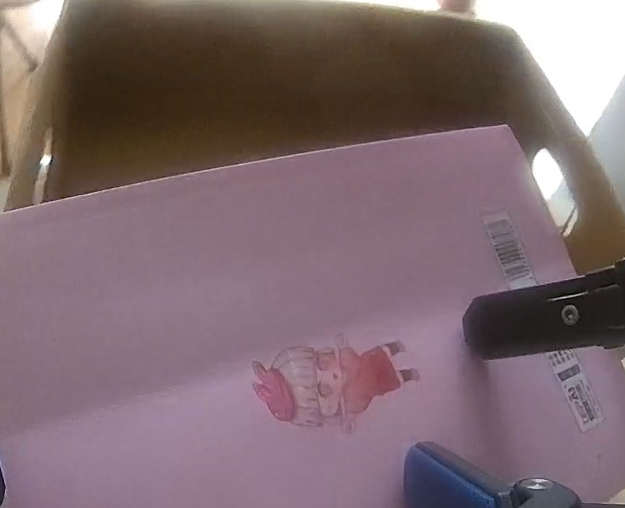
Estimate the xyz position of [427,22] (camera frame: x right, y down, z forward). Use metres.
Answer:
(0.089, -0.171, 0.435)

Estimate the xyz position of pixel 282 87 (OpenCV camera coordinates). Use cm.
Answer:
(-2.0, -12.5, 45.8)

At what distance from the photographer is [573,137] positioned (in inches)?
15.17

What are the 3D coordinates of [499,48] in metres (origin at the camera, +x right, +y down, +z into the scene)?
(0.150, -0.161, 0.456)

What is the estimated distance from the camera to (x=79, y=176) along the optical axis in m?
0.40

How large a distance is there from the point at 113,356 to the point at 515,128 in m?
0.40

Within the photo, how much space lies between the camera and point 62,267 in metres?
0.14

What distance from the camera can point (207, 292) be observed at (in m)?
0.15

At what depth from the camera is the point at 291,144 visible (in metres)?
0.46

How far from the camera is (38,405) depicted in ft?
0.41

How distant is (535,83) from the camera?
426 mm

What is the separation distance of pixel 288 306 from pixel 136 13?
0.30 meters

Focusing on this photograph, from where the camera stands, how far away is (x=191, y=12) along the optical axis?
0.40 m

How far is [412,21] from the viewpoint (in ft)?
1.42
